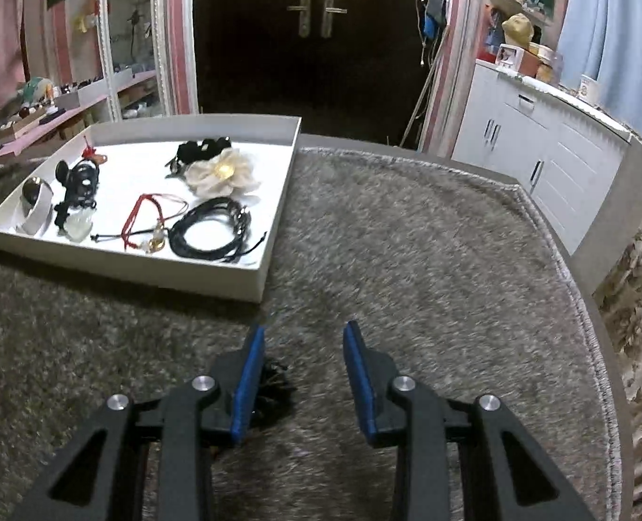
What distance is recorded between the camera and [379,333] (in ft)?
0.573

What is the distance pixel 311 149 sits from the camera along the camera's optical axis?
1.107 ft

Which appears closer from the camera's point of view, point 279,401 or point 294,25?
point 279,401

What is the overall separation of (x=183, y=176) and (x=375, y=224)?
20.3 cm

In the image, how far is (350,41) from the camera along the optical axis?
129.3cm

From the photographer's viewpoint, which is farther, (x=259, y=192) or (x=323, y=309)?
(x=259, y=192)

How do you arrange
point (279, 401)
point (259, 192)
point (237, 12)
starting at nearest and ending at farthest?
point (279, 401)
point (259, 192)
point (237, 12)

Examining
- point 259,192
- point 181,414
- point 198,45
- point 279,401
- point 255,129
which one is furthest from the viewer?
point 198,45

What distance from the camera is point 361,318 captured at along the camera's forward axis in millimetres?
181

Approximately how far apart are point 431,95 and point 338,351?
1.777 meters

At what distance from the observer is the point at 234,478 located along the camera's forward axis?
10.6cm

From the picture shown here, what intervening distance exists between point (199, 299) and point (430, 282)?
0.539ft

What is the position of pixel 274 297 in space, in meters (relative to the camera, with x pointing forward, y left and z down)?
(0.186, 0.030, 0.024)

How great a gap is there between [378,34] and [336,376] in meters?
1.756

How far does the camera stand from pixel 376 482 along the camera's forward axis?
4.38 inches

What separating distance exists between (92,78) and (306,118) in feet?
4.610

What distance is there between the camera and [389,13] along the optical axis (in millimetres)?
1146

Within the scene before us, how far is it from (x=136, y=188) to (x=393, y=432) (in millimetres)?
308

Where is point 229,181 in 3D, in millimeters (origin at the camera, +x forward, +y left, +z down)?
(240, 80, -69)

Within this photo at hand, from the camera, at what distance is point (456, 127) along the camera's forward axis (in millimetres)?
1335

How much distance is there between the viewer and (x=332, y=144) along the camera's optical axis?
0.353 meters

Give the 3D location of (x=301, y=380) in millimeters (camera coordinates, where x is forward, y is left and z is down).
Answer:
(149, 10, 66)

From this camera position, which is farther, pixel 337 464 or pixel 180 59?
pixel 180 59
